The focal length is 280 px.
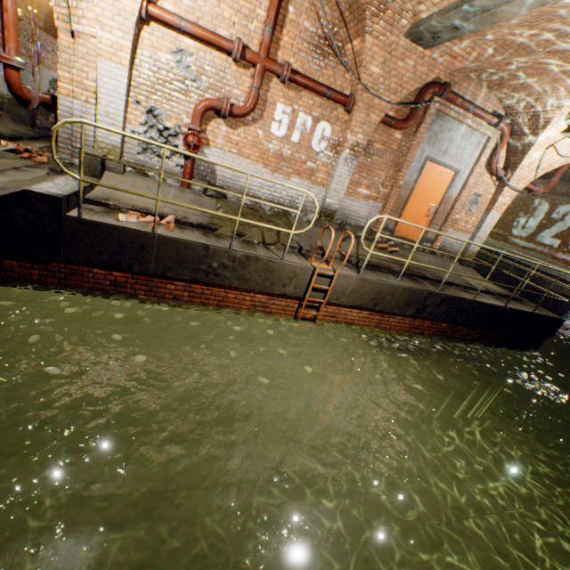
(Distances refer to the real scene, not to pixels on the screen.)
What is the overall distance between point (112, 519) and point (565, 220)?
2139 centimetres

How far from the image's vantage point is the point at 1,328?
4.62m

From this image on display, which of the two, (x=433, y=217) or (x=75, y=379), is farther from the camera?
(x=433, y=217)

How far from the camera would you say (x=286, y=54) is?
19.0 ft

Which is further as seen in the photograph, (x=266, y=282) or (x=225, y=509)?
(x=225, y=509)

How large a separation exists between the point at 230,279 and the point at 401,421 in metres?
7.17

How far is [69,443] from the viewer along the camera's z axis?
5617mm

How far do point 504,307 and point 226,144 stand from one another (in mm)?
8158

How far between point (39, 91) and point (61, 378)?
39.3 feet

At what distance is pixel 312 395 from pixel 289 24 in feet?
26.8

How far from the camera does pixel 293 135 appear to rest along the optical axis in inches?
256

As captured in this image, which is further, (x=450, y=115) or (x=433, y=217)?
(x=433, y=217)

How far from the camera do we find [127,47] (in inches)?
196

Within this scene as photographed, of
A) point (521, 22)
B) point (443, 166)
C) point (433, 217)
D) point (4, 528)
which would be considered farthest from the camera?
point (433, 217)

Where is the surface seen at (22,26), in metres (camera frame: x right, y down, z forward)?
(-9.11, -8.99, 9.90)

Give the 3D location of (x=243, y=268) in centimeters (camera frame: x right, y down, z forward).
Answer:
(-75, -30, 517)

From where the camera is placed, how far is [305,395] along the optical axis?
287 inches

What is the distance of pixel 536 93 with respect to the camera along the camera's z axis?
6.45 meters

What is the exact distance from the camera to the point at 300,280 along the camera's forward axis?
18.3ft

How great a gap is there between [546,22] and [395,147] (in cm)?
322

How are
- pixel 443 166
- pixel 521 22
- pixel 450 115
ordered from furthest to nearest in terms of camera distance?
pixel 443 166 > pixel 450 115 > pixel 521 22

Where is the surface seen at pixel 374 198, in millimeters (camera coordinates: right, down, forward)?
(2428, -2355, 7730)

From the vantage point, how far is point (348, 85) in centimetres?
634
